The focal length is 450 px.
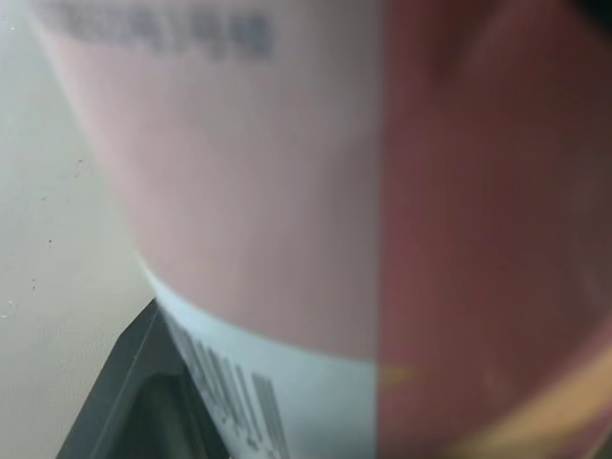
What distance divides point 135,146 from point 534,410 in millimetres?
65

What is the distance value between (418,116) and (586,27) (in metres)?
0.018

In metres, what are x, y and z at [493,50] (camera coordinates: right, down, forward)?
(0.019, -0.018, 0.043)

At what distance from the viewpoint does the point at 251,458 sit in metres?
0.068

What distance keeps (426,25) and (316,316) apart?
0.035m

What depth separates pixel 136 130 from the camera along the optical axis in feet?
0.204

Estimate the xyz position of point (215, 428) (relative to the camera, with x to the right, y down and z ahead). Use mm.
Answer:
(-14, 31, 70)

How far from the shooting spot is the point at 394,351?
5.3cm

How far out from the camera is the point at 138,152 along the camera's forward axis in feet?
0.207

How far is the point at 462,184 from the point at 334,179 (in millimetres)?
14

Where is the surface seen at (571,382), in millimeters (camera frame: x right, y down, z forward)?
(34, 20, 56)

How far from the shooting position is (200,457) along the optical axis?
6.9 cm

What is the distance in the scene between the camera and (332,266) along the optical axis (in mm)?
52

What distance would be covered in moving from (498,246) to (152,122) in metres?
0.045

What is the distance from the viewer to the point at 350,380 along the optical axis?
0.056m

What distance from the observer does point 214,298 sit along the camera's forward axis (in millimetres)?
61

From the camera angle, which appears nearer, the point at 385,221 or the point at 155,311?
the point at 385,221

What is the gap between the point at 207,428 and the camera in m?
0.070

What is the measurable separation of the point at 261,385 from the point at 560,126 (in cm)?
4.9

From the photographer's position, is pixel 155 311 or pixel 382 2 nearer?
pixel 382 2

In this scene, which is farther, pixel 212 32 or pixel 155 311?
pixel 155 311
